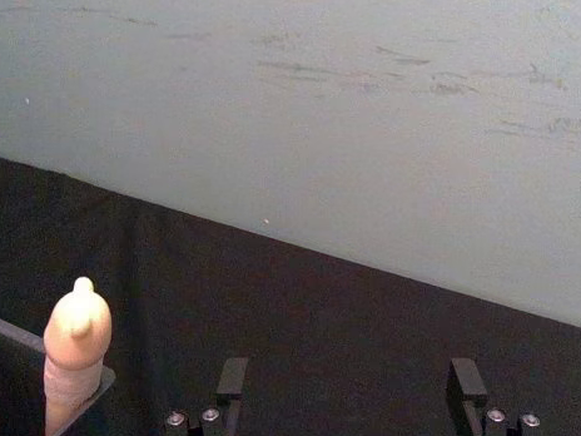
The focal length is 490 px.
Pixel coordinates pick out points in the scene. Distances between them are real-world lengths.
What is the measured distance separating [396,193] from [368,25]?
13.2 centimetres

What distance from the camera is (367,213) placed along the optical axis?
1.377 ft

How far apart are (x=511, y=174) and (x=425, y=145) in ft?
0.22

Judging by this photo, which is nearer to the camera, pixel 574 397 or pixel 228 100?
pixel 574 397

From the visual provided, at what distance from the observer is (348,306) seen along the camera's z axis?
0.38 metres

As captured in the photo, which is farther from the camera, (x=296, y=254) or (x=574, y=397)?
(x=296, y=254)

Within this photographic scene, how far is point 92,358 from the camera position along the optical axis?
135mm

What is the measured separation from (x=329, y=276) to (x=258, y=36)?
0.20 meters

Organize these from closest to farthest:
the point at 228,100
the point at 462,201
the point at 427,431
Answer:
the point at 427,431
the point at 462,201
the point at 228,100

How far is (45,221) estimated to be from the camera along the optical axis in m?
0.47

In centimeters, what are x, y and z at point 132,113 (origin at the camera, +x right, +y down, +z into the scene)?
(-15.1, -10.1, 48.5)

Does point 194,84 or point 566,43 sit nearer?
point 566,43

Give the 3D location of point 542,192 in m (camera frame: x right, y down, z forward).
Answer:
(0.185, -0.019, 0.347)

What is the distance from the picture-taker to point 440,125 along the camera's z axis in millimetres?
360

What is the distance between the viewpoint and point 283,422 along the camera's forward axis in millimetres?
299

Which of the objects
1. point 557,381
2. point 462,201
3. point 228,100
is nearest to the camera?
point 557,381

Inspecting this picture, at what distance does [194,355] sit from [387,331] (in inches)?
5.46

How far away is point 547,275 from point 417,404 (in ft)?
0.51

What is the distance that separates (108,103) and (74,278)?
18.4cm

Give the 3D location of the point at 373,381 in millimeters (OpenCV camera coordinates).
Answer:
(55, 109, 324)

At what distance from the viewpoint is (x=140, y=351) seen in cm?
34.2

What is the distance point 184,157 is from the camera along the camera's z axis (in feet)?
1.58

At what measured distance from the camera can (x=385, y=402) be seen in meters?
0.31
